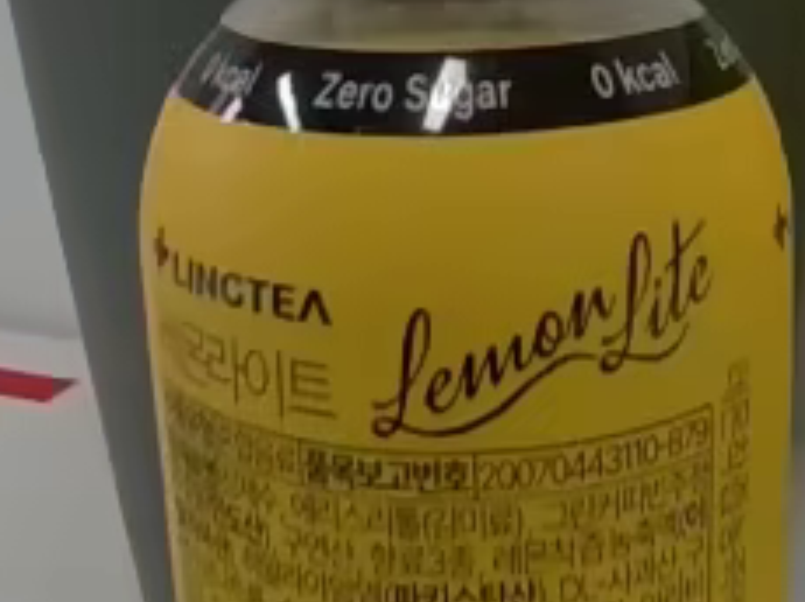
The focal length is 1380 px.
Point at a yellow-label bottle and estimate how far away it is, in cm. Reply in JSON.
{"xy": [467, 306], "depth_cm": 10.6}
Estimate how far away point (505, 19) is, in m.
0.111
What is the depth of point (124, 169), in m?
0.258
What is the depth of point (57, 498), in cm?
39.4
